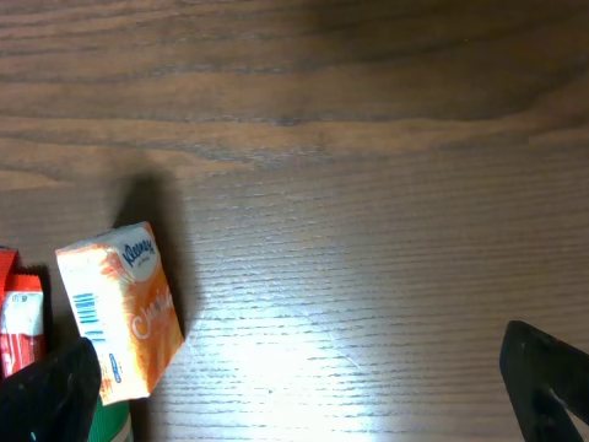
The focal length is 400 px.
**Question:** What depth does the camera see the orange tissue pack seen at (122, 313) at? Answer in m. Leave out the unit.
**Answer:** 0.172

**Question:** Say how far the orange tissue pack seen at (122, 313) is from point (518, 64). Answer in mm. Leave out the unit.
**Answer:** 218

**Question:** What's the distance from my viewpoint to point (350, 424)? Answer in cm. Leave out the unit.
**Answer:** 23.0

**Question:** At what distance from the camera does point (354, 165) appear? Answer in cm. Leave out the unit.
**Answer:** 20.5

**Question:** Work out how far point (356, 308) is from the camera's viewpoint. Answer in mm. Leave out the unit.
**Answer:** 218

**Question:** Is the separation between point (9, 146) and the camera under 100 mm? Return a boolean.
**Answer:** False

